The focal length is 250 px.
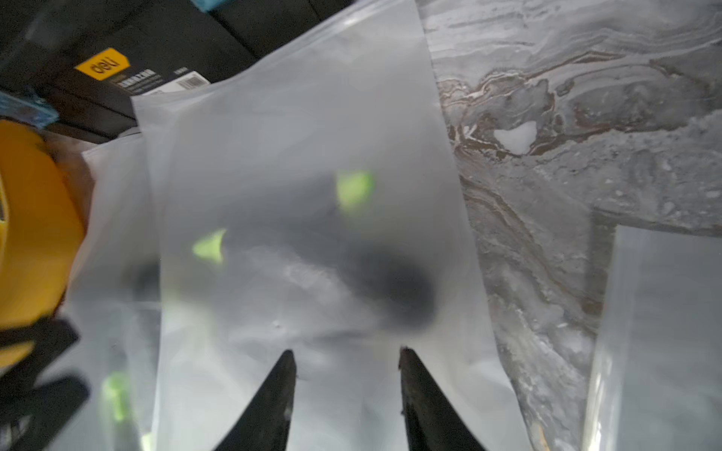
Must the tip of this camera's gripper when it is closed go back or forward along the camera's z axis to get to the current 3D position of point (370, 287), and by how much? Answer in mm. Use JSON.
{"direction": "forward", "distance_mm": 79}

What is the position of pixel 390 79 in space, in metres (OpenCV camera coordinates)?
(0.030, -0.097, 0.185)

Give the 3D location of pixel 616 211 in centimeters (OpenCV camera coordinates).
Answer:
(13.5, -0.4, 12.7)

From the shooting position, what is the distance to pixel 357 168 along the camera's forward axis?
0.187 metres

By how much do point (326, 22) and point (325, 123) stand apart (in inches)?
3.40

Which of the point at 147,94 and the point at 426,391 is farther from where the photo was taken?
the point at 147,94

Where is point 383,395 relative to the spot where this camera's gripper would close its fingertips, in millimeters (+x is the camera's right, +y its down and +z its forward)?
(21, 54, 67)

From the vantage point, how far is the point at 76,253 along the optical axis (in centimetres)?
33.1

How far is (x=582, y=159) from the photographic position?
0.136 meters

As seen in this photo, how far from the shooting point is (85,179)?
1.195 feet

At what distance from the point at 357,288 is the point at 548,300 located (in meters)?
0.109

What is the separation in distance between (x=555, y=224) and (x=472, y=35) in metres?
0.124

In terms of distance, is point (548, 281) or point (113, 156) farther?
point (113, 156)

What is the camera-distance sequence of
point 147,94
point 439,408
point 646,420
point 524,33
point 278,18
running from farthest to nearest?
1. point 147,94
2. point 278,18
3. point 524,33
4. point 646,420
5. point 439,408

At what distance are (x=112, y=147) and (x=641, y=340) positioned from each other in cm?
52.9

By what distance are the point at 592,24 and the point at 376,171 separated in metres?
0.142

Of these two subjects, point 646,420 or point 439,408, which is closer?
point 439,408

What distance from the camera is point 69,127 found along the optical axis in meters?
0.299

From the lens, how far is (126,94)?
262 mm

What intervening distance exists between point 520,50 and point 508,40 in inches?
0.41

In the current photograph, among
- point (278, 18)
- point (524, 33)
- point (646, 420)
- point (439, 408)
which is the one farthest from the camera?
point (278, 18)

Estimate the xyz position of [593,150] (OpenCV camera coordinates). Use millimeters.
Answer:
(130, -35, 134)

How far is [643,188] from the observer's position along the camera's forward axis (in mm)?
124

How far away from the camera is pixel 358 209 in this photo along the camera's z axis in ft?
0.600

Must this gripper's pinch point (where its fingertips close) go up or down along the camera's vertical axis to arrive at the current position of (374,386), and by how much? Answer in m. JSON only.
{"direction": "down", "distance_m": 0.050}

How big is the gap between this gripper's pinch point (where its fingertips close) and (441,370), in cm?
8.4

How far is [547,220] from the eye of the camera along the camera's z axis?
0.139 metres
